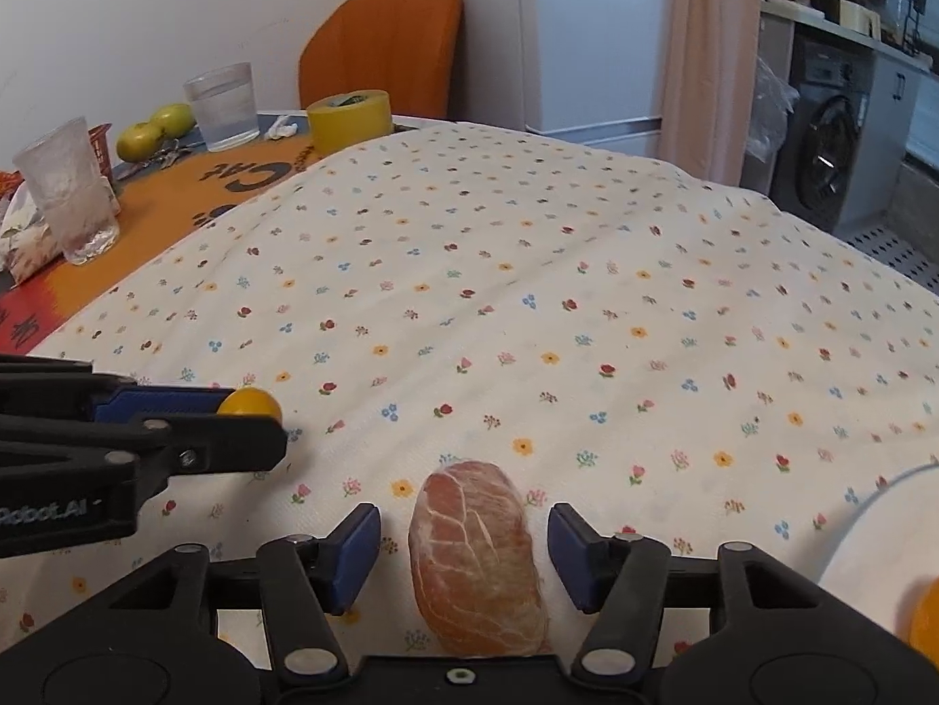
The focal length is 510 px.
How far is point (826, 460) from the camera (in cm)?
16.8
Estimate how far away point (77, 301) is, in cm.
31.0
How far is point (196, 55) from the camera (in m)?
0.841
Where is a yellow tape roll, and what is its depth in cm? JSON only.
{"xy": [347, 119], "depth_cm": 39.9}
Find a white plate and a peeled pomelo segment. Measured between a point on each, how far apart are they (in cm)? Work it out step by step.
White plate: at (889, 509), depth: about 11.4 cm
Peeled pomelo segment: at (477, 557), depth: about 12.0 cm
Gap in the image plane: about 13.1 cm
Depth gap = 12.0 - 11.4 = 0.6 cm
Total distance = sqrt(gap in the image plane^2 + depth gap^2) = sqrt(13.1^2 + 0.6^2) = 13.1 cm
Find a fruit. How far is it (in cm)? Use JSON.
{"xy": [249, 399], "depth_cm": 16.3}
